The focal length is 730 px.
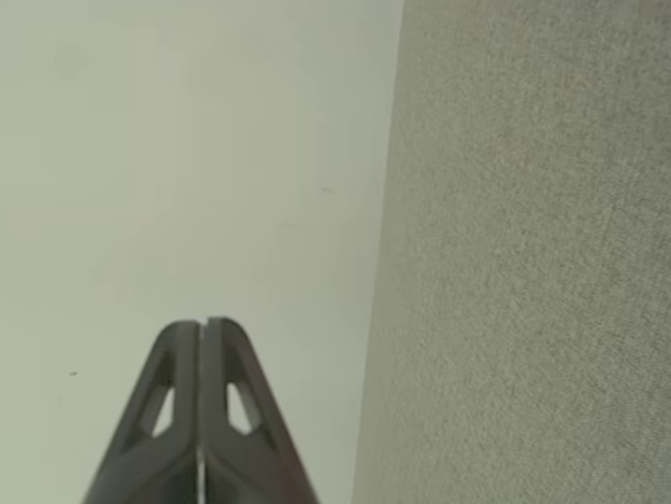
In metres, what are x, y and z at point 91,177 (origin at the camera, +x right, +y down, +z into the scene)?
(-0.179, -0.055, 0.519)

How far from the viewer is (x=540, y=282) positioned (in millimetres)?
276

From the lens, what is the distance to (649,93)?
22.2cm

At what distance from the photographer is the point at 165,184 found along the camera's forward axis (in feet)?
1.751

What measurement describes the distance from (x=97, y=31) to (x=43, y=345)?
0.238m

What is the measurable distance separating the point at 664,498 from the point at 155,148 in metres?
0.413

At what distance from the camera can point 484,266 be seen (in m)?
0.322

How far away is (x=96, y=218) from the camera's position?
52.7cm

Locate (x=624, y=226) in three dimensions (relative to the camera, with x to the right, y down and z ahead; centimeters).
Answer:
(8.4, -0.7, 22.9)

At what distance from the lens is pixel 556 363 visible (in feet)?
0.864

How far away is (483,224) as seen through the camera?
0.327 m

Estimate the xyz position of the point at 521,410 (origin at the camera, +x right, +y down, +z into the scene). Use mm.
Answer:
(70, 61, 285)

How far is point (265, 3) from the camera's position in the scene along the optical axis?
0.520 m

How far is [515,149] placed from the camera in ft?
0.985

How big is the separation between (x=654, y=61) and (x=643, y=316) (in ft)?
0.233
